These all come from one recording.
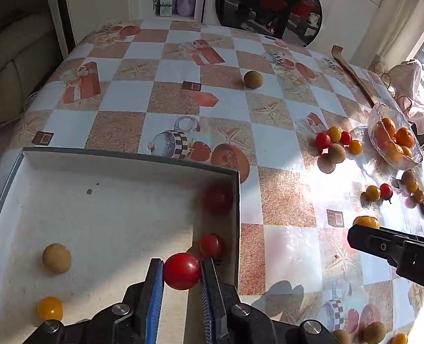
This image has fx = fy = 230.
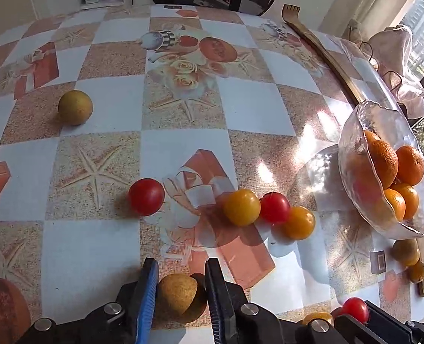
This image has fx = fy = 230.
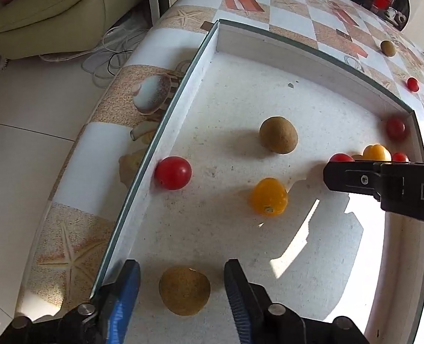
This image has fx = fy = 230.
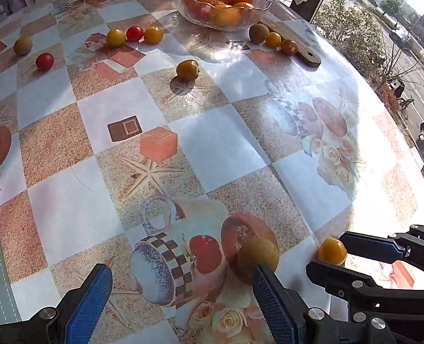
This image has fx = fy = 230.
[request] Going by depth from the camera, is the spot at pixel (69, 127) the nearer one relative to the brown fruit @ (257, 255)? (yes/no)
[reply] no
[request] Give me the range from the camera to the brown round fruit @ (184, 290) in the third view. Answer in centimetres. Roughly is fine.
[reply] 10
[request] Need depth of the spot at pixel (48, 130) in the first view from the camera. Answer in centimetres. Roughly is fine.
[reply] 23
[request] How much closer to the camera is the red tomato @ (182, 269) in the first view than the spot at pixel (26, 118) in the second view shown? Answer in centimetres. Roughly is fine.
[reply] 4
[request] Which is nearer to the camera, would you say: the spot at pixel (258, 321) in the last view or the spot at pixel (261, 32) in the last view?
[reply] spot at pixel (258, 321) in the last view
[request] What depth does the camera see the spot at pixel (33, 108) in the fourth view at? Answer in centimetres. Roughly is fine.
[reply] 17
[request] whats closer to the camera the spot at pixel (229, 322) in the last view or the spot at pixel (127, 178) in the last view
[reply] spot at pixel (229, 322) in the last view
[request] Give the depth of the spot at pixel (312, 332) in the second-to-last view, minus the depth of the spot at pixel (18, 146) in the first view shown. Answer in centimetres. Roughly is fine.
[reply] -14
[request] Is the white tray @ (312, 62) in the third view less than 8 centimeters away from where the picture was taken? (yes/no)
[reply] no
